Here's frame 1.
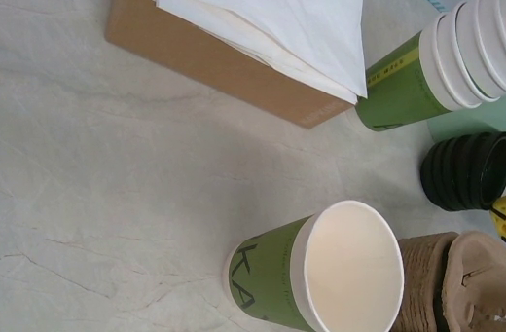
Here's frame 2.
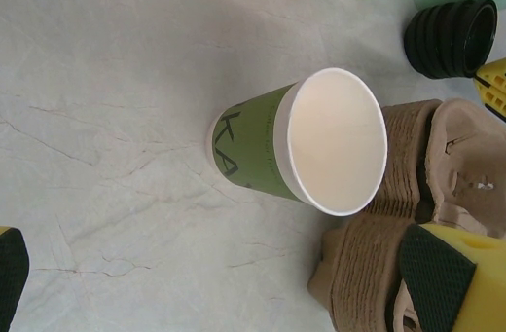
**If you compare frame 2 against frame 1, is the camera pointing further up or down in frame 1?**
up

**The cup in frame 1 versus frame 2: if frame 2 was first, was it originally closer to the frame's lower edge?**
no

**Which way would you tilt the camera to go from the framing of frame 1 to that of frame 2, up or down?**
down

